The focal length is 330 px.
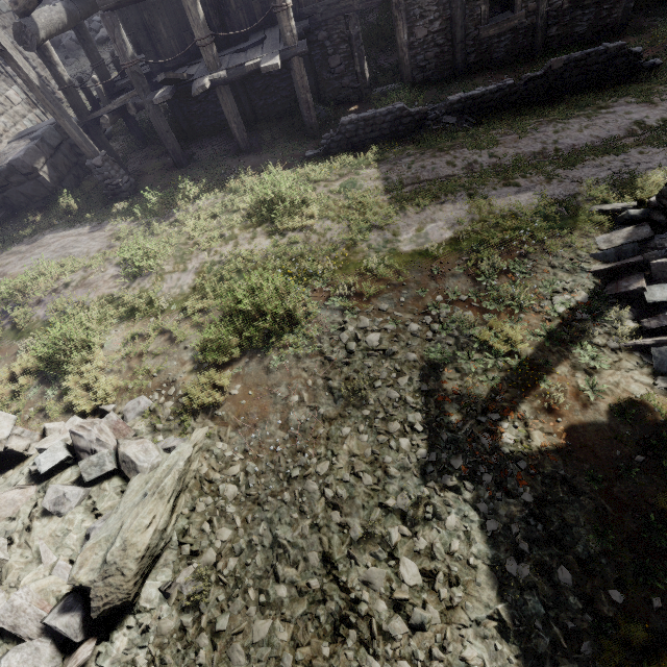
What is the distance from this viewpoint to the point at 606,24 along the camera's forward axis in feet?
34.8

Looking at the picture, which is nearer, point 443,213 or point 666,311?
point 666,311

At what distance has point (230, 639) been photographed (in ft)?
12.5

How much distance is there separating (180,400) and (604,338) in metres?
6.80

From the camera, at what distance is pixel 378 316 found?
6.04 m

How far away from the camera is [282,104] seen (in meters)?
12.1

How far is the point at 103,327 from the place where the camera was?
7.16 m

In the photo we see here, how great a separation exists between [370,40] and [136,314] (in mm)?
15021

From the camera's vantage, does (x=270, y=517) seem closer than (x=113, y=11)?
Yes

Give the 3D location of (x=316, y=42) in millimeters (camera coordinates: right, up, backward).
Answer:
(-557, 9430, -10797)

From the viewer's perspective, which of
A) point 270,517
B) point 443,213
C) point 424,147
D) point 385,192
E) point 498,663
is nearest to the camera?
point 498,663

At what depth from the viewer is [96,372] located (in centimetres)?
634

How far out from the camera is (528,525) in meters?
3.85

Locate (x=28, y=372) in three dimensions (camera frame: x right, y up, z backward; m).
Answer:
(-6.29, -0.81, -6.89)

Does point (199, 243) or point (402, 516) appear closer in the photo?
point (402, 516)

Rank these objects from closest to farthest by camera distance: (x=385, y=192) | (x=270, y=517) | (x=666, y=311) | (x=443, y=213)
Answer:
(x=270, y=517) < (x=666, y=311) < (x=443, y=213) < (x=385, y=192)

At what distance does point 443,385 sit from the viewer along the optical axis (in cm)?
503

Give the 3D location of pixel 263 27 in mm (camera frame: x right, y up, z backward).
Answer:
(-2205, 9587, -10453)

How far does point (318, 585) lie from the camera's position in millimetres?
3914

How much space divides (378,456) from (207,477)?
99.2 inches

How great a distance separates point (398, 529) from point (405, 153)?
347 inches

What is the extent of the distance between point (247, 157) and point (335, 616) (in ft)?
39.0

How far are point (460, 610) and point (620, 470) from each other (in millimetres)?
2480
